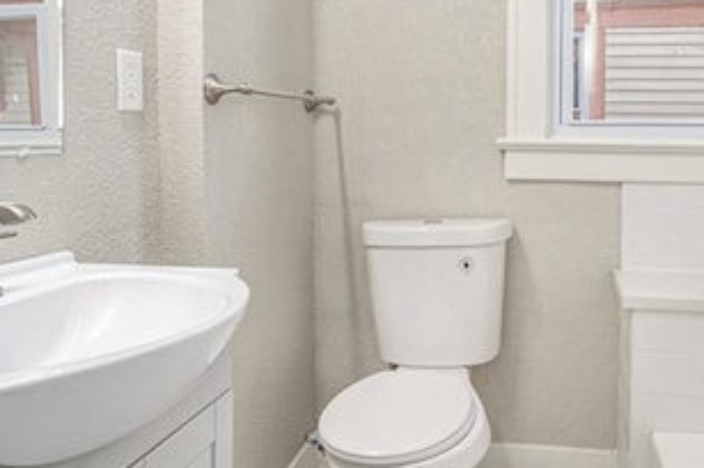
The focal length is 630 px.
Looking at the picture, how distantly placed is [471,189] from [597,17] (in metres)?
0.66

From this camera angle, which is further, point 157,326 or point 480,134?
point 480,134

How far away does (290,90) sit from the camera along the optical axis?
183 cm

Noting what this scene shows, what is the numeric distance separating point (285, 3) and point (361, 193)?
62 centimetres

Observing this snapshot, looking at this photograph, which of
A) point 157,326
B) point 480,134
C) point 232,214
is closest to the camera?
point 157,326

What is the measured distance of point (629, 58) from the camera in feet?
5.84

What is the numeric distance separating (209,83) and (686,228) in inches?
53.2

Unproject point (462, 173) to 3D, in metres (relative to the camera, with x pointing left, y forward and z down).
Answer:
(-0.35, 1.91, -0.19)

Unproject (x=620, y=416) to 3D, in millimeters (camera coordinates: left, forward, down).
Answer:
(-791, 1808, 527)

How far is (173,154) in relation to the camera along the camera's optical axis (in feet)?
4.76

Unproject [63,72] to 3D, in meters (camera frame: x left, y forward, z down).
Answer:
(0.52, 1.23, -0.31)

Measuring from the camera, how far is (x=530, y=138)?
1.82 meters

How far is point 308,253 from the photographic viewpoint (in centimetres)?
204

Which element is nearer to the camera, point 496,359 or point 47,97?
point 47,97

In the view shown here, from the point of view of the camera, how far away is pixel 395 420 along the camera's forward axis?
4.74 feet

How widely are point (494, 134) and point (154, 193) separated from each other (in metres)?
0.97

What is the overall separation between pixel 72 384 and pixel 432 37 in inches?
59.8

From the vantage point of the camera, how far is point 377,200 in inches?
78.4

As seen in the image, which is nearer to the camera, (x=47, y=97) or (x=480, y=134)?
(x=47, y=97)

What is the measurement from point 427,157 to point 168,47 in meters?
0.83

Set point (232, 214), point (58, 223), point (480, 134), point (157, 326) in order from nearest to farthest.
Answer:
point (157, 326), point (58, 223), point (232, 214), point (480, 134)

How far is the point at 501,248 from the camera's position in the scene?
180cm

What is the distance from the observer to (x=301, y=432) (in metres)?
2.04
